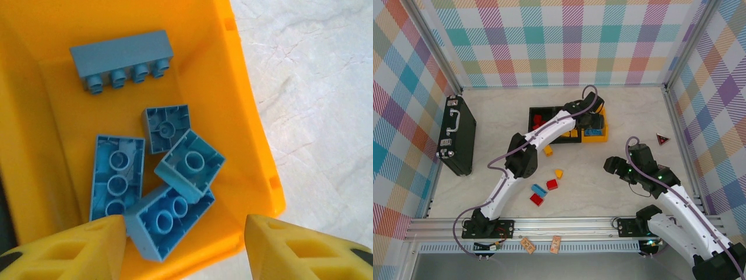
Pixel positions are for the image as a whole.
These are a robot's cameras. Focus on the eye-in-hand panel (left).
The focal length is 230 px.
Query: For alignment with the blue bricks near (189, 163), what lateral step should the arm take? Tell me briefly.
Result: I'd say 0.004 meters right.
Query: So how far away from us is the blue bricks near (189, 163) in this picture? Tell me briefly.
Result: I'd say 0.148 meters.
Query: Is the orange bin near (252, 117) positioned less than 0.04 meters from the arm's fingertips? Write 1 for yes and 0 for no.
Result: 0
